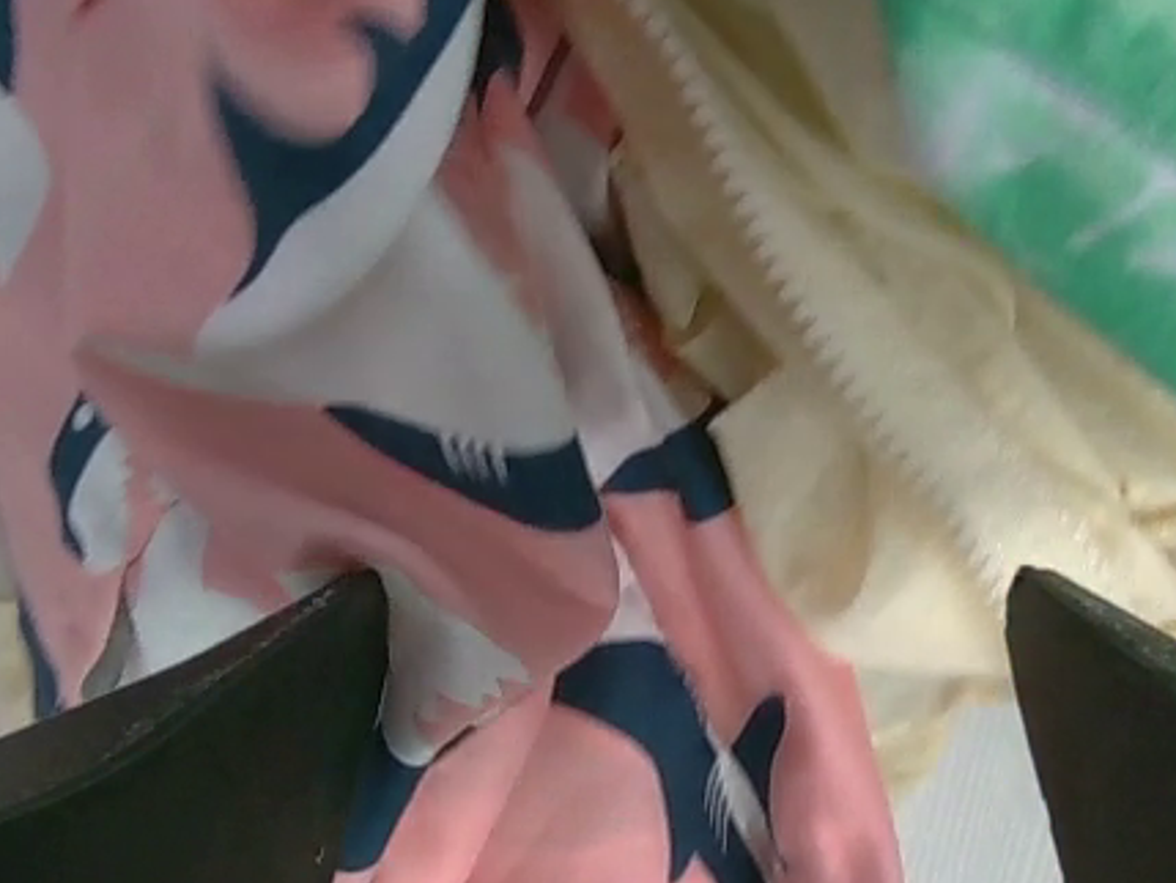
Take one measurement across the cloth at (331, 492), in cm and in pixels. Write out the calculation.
True size ≈ 12.9 cm
Edges: (21, 627), (650, 355)
Size in the image = sqrt((650 - 21)^2 + (627 - 355)^2) = 685 px
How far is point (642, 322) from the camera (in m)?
0.187
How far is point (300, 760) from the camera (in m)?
0.119
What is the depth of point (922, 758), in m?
0.225
